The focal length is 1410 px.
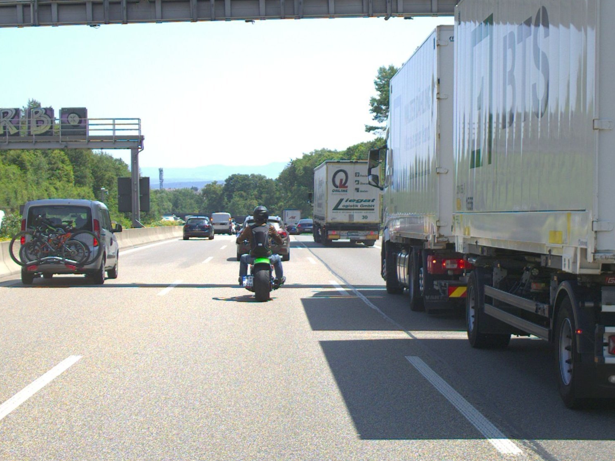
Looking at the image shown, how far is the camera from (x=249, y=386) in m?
12.5

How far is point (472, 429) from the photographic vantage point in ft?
33.0

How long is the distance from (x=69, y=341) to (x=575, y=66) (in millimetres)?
8240

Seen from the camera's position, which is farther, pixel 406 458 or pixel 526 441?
pixel 526 441

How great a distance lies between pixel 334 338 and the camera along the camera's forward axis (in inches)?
690

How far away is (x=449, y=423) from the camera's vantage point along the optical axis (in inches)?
408

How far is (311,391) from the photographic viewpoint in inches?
481

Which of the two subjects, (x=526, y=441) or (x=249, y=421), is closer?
(x=526, y=441)

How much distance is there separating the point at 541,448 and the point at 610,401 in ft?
2.76

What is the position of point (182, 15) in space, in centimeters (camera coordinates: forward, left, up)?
(3061, 271, 464)

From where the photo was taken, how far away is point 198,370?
13.7 m

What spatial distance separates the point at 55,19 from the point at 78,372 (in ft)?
59.9

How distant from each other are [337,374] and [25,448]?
4.86 metres

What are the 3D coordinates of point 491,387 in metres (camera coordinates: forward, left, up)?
(12.56, -1.63, -1.38)

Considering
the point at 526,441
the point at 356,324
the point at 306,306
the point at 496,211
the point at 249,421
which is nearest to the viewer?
the point at 526,441

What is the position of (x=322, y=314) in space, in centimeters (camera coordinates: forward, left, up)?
(2185, -23, -129)

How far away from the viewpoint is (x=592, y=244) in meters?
10.1

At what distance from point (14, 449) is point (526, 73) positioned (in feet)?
20.1

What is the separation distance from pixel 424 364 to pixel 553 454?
17.8ft

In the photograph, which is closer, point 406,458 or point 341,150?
point 406,458

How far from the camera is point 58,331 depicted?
18.1m

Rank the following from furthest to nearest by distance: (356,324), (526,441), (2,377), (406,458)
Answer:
1. (356,324)
2. (2,377)
3. (526,441)
4. (406,458)

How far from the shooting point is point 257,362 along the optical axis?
14603 mm
